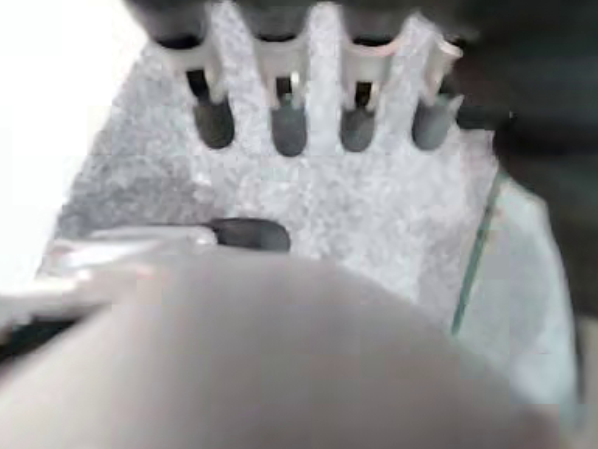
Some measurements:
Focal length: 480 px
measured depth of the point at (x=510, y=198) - 736 mm
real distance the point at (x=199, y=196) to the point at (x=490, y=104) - 602 mm
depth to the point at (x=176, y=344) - 144 mm
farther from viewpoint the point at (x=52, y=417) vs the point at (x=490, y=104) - the point at (x=52, y=417)
